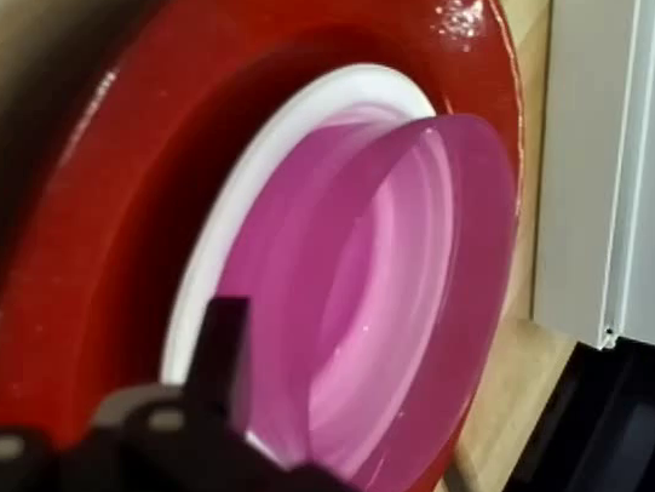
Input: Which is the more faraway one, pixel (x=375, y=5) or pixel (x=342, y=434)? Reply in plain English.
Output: Pixel (x=342, y=434) is the farther one.
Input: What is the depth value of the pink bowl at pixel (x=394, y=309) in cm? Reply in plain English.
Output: Looks like 33.2 cm.
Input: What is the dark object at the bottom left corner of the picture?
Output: It is part of the robot's or hand-held gripper.
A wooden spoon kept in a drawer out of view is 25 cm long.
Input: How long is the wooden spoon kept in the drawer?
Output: The wooden spoon is 25 cm long.
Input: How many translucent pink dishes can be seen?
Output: There is one translucent pink dish.
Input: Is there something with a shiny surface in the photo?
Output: Yes, there is something shiny in the photo.
